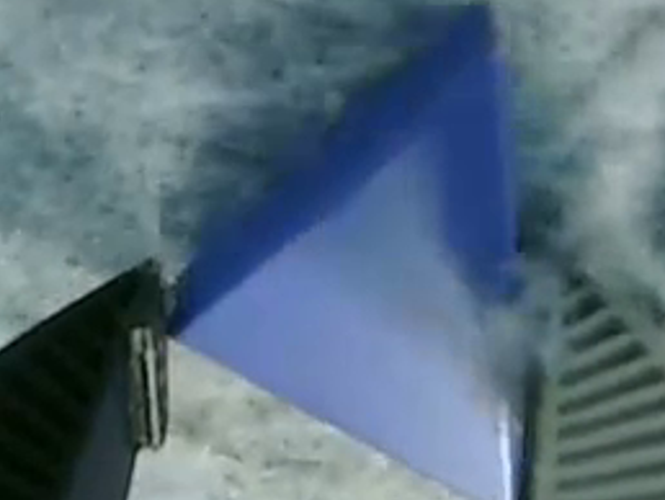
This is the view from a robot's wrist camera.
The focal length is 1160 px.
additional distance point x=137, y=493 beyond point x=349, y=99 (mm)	47
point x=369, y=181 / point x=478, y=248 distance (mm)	12
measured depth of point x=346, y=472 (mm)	142
